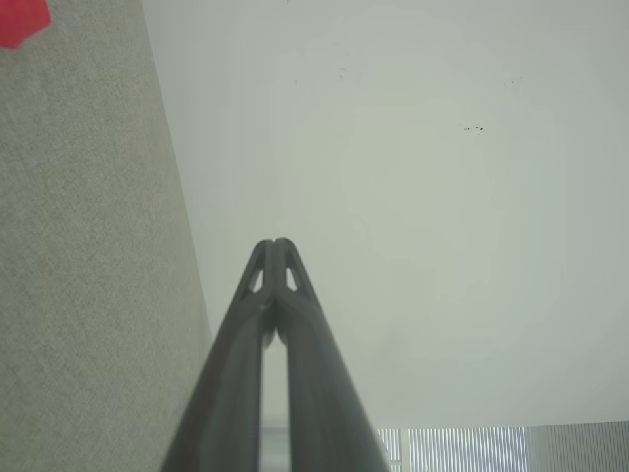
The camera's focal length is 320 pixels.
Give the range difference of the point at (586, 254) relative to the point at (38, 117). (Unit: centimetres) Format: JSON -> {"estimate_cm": 68.5}
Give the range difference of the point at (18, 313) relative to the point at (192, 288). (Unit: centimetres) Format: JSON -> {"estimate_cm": -28.3}
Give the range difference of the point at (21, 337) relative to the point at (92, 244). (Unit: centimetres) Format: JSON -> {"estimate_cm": -5.7}
